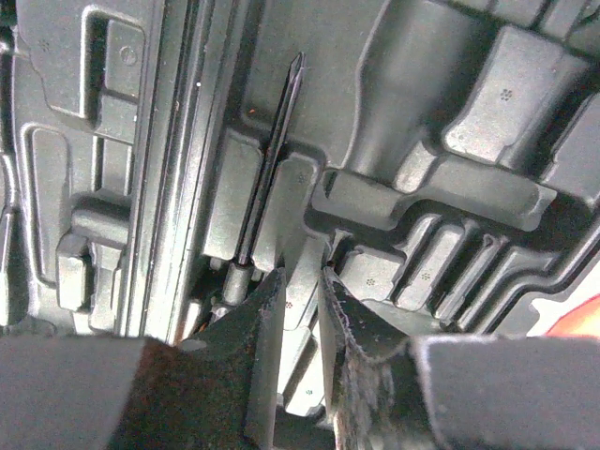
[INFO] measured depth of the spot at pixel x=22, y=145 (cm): 13
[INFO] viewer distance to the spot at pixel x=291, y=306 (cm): 15
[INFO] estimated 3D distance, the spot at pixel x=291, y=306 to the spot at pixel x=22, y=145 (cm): 12
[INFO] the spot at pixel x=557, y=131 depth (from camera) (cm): 12
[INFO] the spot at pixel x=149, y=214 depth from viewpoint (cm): 13
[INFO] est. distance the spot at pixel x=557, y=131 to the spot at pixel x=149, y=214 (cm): 14
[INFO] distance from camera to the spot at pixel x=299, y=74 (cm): 12
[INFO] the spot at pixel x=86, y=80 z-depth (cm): 11
